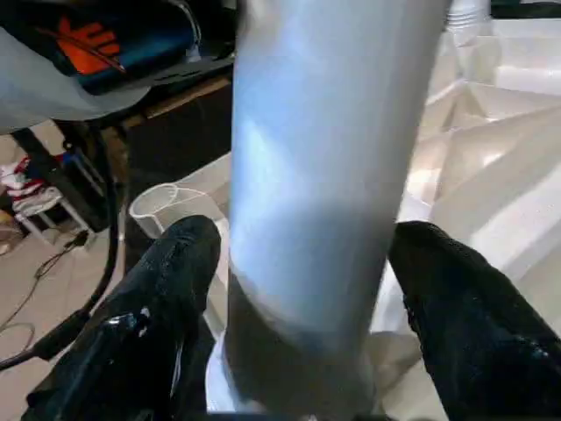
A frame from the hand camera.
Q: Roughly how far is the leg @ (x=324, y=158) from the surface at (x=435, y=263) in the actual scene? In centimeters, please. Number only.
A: 3.8
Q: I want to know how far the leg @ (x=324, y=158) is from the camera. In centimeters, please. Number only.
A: 7.0
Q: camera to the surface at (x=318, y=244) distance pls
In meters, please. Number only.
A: 0.077
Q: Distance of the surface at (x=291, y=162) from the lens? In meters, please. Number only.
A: 0.072
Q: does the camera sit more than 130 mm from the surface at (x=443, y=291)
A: No.
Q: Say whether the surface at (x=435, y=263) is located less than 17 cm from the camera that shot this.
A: Yes.
